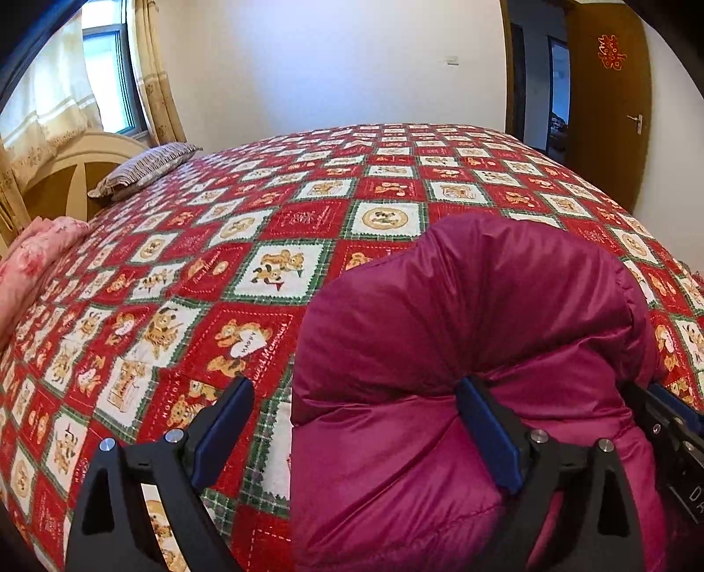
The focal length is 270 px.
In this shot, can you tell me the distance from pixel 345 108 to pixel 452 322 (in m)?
2.11

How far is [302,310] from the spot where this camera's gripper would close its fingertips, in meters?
0.09

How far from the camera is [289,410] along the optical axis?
14.9cm

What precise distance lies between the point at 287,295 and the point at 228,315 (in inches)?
2.18

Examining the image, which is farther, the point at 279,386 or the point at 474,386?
the point at 279,386

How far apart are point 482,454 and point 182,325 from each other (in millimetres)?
244

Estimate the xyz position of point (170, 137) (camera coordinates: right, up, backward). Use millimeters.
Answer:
(-1225, 1104, -1230)

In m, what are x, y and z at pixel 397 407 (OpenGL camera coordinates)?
(0.017, -0.041, -0.101)

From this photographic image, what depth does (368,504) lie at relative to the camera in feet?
0.23

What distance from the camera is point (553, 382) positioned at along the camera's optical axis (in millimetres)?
88

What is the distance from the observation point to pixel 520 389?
96 mm

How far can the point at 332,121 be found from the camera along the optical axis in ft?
5.59

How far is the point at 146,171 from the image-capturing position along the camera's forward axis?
87.8 centimetres

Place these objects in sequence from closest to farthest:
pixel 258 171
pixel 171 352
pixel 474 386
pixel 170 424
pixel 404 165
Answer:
pixel 474 386, pixel 170 424, pixel 171 352, pixel 404 165, pixel 258 171

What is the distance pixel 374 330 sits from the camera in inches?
3.82

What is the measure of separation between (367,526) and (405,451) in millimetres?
31

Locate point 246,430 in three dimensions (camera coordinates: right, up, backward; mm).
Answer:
(-64, -76, -140)

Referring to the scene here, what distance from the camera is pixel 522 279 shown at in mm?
89

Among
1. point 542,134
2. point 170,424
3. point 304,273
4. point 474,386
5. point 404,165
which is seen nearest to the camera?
point 474,386

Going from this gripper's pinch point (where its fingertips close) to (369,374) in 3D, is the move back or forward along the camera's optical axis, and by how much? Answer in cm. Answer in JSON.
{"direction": "back", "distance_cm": 3.2}

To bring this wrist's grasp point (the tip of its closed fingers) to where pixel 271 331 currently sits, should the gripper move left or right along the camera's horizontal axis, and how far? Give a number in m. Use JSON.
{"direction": "left", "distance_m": 0.062}

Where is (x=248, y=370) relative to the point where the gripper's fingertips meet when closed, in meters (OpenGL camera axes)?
(-0.073, -0.011, -0.042)

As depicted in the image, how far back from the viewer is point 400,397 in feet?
0.34

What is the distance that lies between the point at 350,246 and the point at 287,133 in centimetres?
202.6

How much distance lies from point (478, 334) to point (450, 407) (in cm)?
3.2

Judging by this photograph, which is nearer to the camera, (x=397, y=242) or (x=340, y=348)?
(x=340, y=348)

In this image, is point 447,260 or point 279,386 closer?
point 447,260
